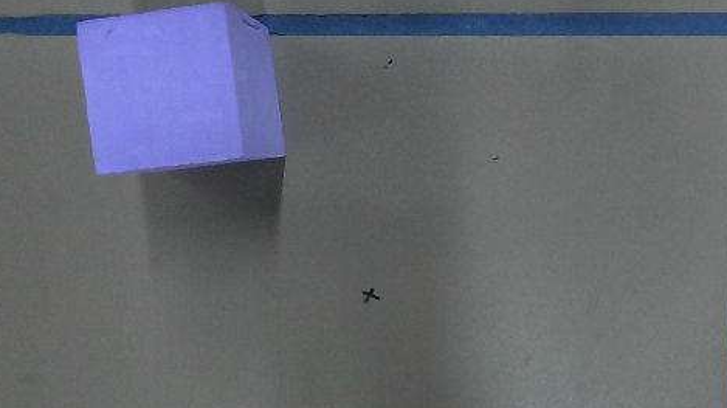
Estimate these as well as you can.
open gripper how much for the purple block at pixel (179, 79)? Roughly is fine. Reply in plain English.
About 77 millimetres across.
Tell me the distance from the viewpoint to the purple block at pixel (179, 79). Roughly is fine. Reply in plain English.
Close to 272 millimetres.
